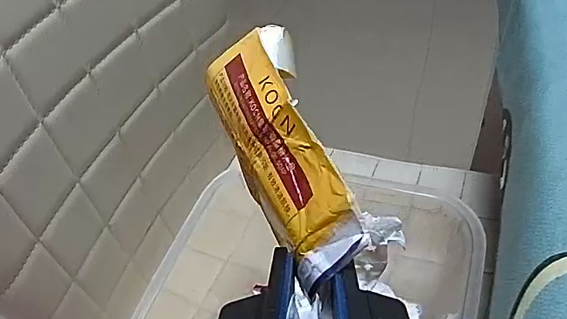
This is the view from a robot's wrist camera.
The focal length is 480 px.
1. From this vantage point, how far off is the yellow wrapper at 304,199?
It's roughly 12.2 cm from the lens.
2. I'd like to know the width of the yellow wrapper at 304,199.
About 2.3 cm, judging by the image.
